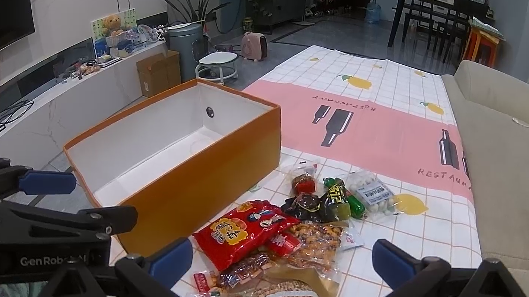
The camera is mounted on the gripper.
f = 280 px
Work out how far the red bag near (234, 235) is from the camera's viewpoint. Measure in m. 0.337
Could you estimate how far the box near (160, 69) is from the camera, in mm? 1578
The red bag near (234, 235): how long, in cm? 11.5
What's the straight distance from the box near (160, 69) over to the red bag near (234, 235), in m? 1.633
